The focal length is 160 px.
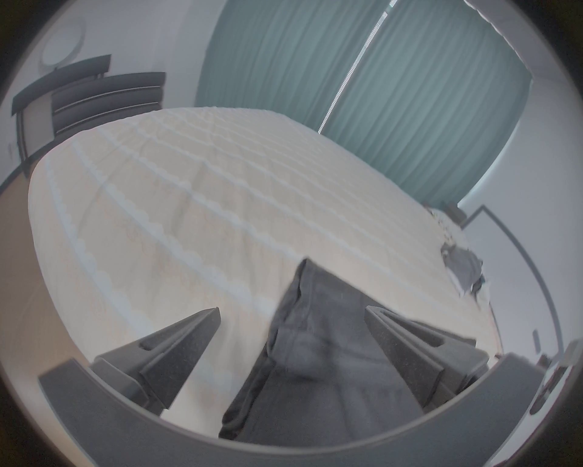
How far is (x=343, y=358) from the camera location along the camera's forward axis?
0.129 meters

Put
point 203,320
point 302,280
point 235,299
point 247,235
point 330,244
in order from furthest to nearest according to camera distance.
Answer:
1. point 330,244
2. point 247,235
3. point 302,280
4. point 235,299
5. point 203,320

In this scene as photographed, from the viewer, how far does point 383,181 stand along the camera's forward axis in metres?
0.882

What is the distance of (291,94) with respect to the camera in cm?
121.4

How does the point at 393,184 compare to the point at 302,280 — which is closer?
the point at 302,280

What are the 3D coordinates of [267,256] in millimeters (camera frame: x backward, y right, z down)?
(-187, -28, 27)

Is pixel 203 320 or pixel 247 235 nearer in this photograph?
pixel 203 320

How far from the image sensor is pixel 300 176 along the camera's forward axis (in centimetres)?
36.7

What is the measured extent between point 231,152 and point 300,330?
0.354 meters

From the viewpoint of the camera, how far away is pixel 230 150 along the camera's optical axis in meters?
0.316

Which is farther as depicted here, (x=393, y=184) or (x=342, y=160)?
(x=393, y=184)

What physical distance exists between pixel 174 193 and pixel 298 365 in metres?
0.244

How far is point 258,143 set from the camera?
0.412 meters

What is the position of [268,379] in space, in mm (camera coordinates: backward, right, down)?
(-97, -18, 115)

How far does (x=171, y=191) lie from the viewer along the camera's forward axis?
0.589 feet

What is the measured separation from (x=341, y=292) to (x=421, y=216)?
3.164 feet

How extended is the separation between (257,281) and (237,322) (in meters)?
0.047

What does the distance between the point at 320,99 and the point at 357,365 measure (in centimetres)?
174.7

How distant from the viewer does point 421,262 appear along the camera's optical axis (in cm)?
37.6

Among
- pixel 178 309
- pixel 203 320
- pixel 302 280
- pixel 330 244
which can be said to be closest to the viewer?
pixel 203 320

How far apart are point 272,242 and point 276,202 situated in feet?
0.278

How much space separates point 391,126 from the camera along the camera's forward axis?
111.7 centimetres

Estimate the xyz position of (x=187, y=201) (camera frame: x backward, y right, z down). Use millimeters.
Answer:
(-182, -135, -42)
